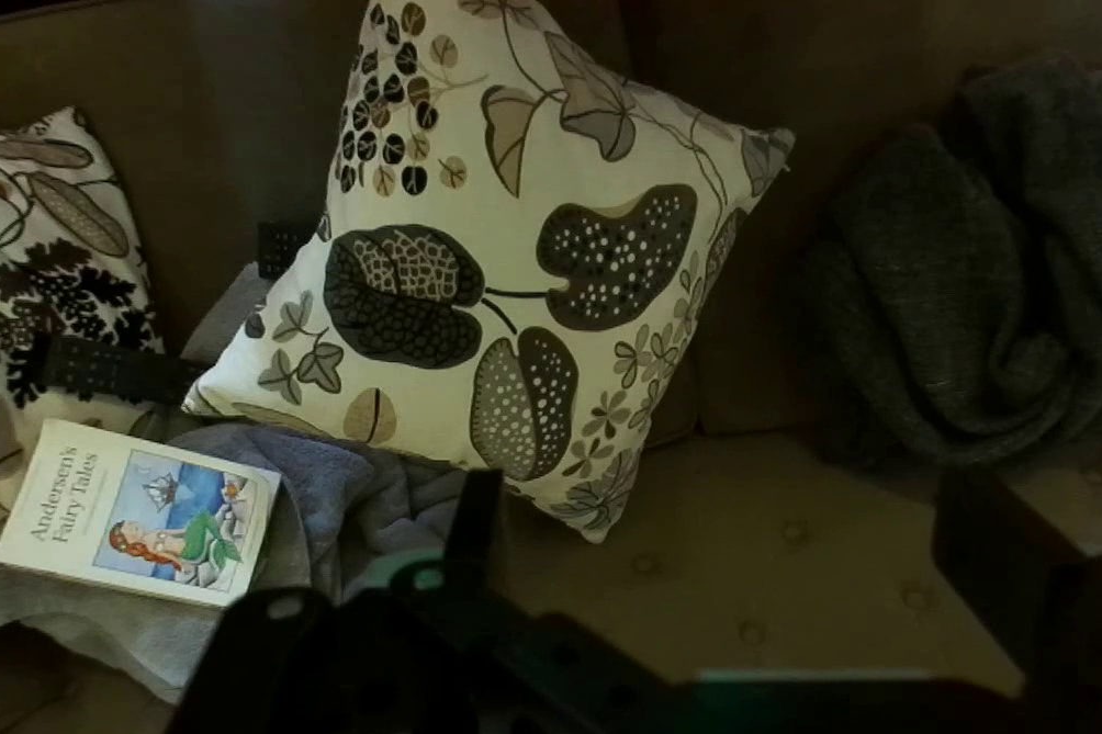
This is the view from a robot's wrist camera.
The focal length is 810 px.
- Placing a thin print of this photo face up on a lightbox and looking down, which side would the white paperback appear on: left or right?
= left
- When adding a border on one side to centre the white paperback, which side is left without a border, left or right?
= right
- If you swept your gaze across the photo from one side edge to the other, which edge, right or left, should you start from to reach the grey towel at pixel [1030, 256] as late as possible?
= left
